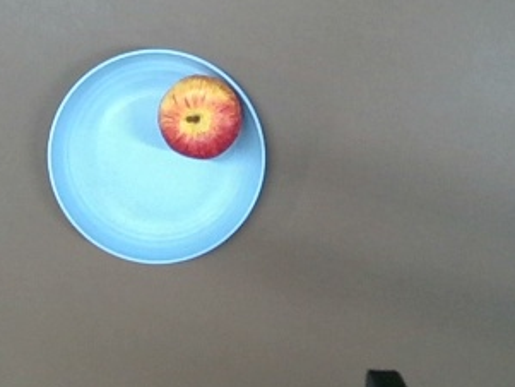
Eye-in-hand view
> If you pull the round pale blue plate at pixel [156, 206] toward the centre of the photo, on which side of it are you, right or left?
right
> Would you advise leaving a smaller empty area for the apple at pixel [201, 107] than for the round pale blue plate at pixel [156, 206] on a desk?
yes
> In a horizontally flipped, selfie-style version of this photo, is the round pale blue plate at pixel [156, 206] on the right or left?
right
